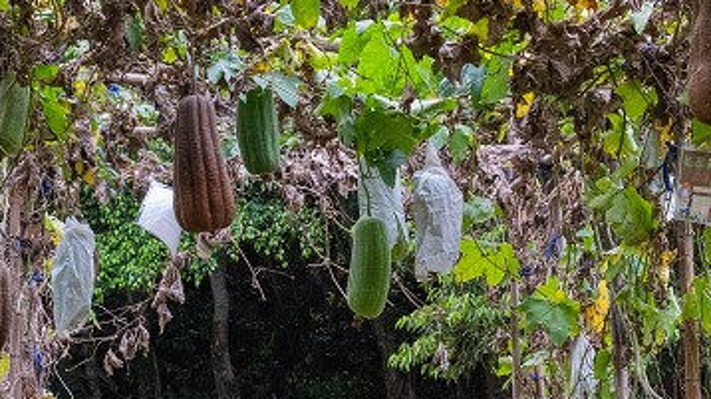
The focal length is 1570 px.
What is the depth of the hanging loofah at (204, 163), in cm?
370.3
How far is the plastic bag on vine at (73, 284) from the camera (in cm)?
456.6
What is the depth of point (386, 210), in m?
4.10
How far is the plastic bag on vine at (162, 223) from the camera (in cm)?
482.0
